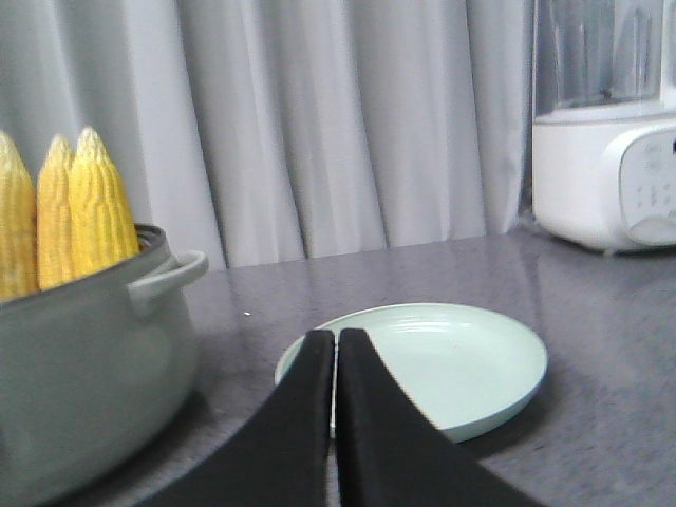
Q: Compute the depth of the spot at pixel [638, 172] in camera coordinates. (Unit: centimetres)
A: 57 centimetres
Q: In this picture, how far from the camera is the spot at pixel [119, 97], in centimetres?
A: 76 centimetres
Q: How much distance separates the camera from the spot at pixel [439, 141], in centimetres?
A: 77 centimetres
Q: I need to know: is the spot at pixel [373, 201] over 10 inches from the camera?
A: yes
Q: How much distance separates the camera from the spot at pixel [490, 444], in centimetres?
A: 32 centimetres
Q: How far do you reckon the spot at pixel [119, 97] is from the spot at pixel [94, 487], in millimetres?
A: 572 millimetres
